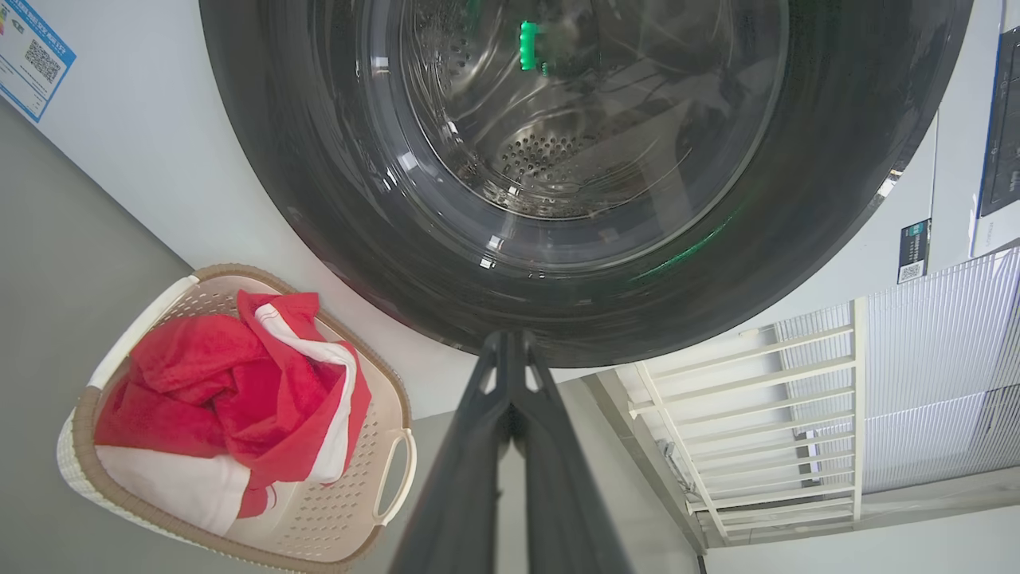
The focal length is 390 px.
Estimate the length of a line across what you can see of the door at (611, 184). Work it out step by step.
Real size ≈ 44.6 cm
Edge pixels: (262, 184), (881, 184)
Size in the image = 881 − 262 = 619 px
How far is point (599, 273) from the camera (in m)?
0.342
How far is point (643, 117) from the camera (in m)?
0.310
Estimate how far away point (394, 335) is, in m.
0.446
